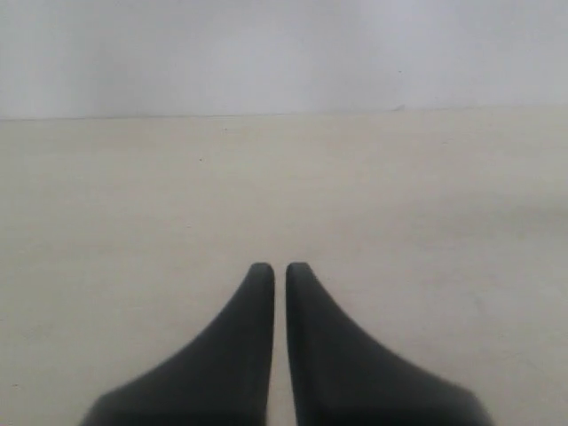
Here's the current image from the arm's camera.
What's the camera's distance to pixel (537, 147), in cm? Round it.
Roughly 62 centimetres
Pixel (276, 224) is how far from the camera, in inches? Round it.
Roughly 17 inches
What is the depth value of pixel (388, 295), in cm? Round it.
Roughly 36 centimetres
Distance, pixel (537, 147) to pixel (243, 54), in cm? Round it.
Roughly 43 centimetres
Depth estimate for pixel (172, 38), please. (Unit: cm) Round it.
Roughly 54 centimetres
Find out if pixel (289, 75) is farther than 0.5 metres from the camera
Yep
